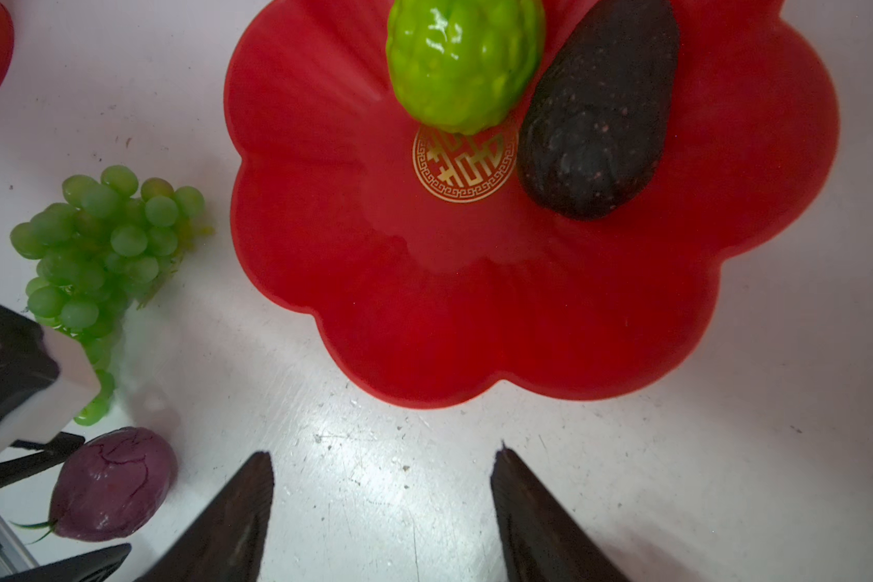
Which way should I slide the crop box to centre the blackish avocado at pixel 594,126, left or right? right
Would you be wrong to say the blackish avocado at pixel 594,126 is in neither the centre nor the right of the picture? yes
